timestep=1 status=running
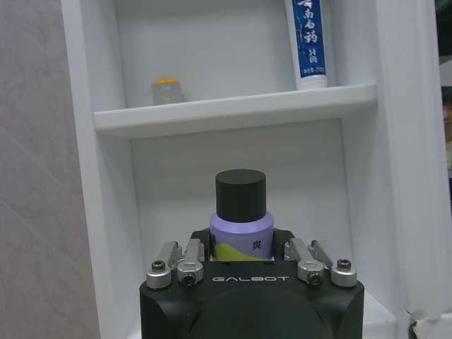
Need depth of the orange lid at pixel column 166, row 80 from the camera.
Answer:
311 mm
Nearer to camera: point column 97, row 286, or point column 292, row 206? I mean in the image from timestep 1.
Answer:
point column 97, row 286
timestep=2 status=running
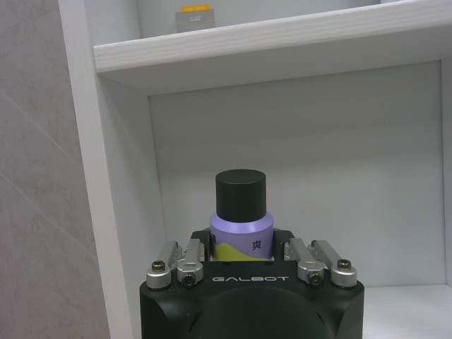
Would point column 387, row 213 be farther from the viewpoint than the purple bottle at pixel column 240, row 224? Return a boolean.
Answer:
true
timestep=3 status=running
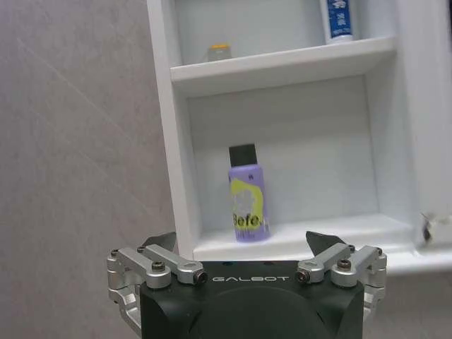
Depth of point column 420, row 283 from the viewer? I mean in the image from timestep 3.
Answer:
413 mm
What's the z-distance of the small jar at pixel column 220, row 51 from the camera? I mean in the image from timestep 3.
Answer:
382 mm
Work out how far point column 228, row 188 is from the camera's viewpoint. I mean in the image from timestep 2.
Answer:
191 mm
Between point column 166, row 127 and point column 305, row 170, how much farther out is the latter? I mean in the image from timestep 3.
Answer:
87 mm
